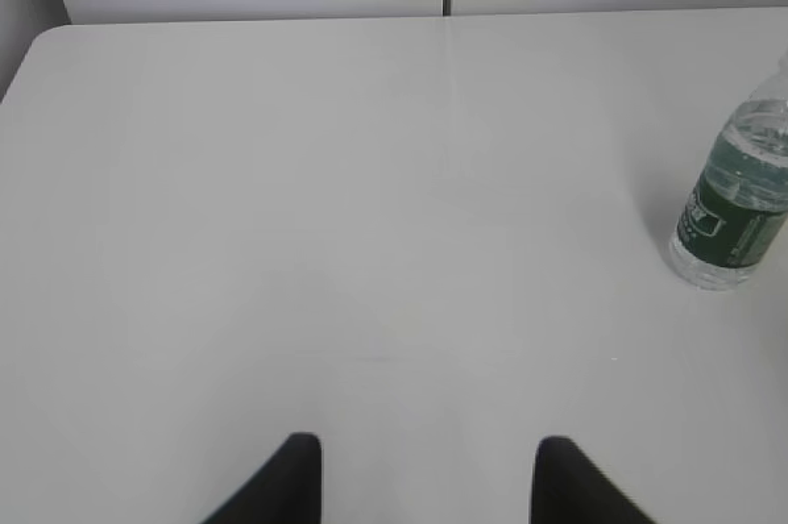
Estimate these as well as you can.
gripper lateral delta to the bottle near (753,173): right 7 inches
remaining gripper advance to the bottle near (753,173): 11 inches
